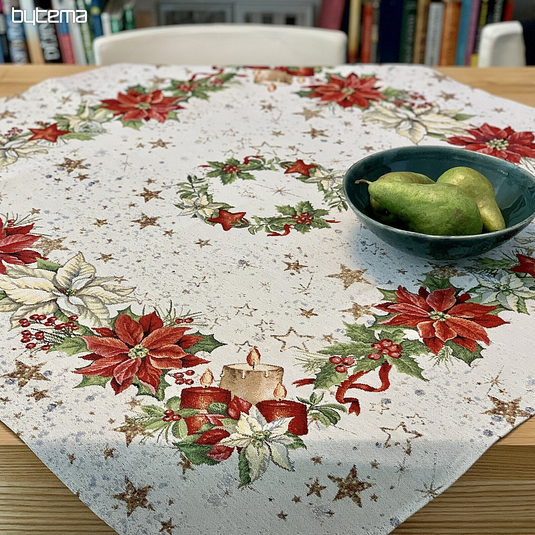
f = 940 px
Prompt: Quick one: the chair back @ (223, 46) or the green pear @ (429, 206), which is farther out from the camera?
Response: The chair back.

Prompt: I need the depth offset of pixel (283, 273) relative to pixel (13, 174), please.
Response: -15.8 cm.

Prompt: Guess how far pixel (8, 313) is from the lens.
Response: 88.8 cm.

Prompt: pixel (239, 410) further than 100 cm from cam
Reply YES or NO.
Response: NO.

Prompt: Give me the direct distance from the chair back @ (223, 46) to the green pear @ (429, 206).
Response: 75.7 cm.

